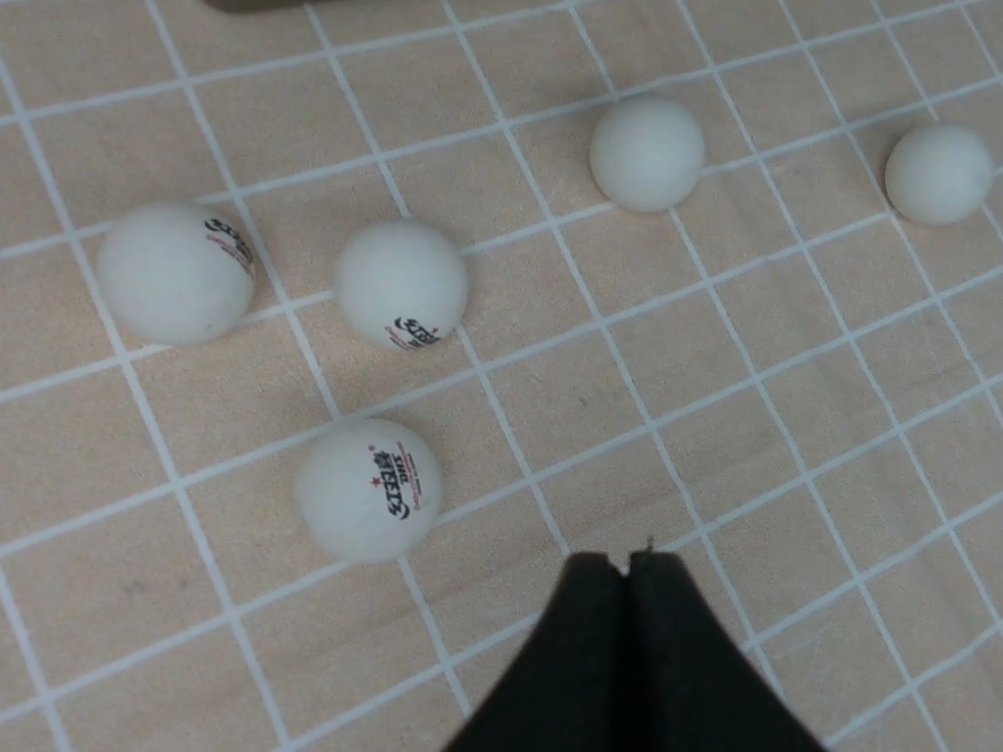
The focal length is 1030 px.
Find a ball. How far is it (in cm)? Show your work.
Pixel: (175, 259)
Endpoints: (175, 203), (175, 345)
Span in pixels = 345 − 203 = 142 px
Real span ≈ 3.9 cm
Distance = focal length × real span / span in pixels = 1030 × 3.9 / 142 = 28.3 cm
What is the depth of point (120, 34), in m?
0.327
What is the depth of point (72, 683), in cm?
27.0
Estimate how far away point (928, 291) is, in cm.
42.4
